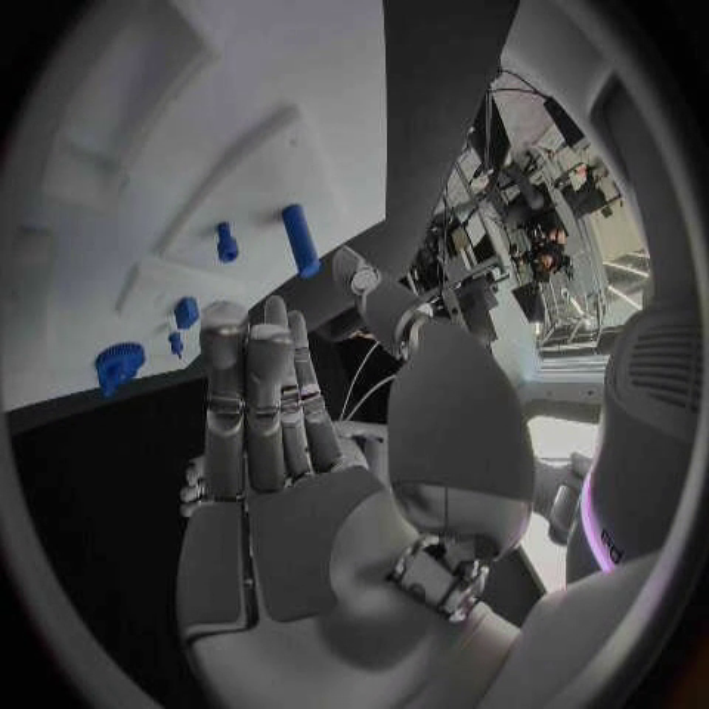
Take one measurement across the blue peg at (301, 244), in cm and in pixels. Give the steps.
Actual span ≈ 4.5 cm
Endpoints: (290, 205), (311, 276)
Span in pixels = √((311 − 290)² + (276 − 205)²) = 74 px
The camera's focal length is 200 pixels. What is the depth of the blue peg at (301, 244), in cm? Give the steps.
Distance = focal length × actual span / span in pixels = 200 × 4.5 / 74 = 12.2 cm
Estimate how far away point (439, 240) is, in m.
1.130
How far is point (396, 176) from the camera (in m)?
0.155
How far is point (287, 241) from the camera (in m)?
0.166
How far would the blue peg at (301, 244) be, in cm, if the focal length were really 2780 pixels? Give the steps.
Distance = focal length × actual span / span in pixels = 2780 × 4.5 / 74 = 169.1 cm
